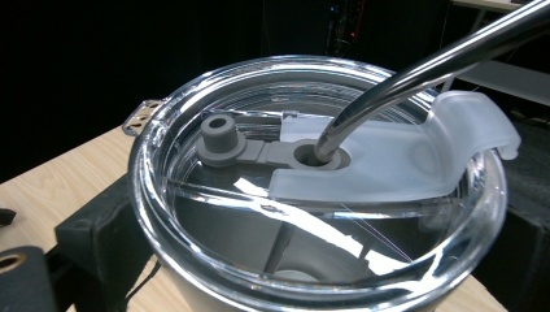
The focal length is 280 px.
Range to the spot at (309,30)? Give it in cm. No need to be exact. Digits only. 169
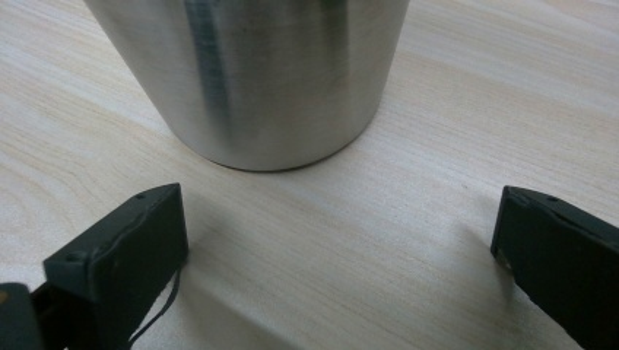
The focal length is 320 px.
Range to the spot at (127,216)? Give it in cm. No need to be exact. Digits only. 7
